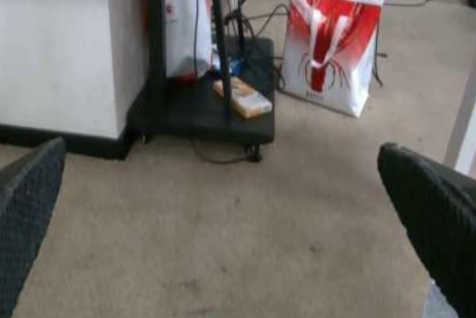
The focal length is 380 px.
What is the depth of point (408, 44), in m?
1.83
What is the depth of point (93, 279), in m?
0.76
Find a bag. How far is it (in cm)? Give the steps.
Position in the image: (328, 51)
Edges: (286, 37), (374, 52)
Size in the image = √((374 − 286)² + (52 − 37)²) = 89 px
Actual size ≈ 28.2 cm
Distance from the camera = focal length × actual size ÷ size in the image = 380 × 28.2 ÷ 89 = 120.4 cm
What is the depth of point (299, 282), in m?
0.76
